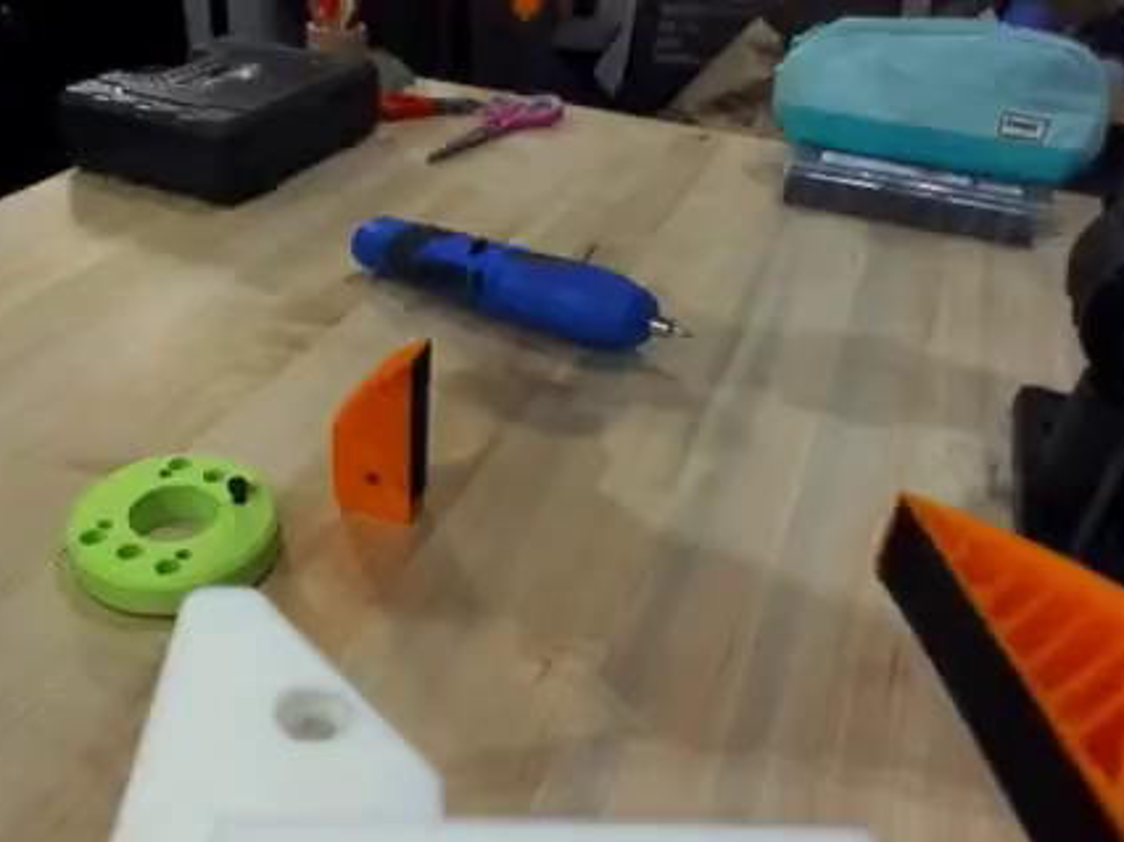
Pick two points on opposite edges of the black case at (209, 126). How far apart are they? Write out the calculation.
Real size ≈ 26.9 cm
Edge pixels: (77, 166), (378, 76)
Size in pixels = √((378 - 77)² + (166 - 76)²) = 314 px
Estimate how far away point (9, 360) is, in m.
0.539
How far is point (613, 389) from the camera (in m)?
0.540
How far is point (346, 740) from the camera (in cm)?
12.6
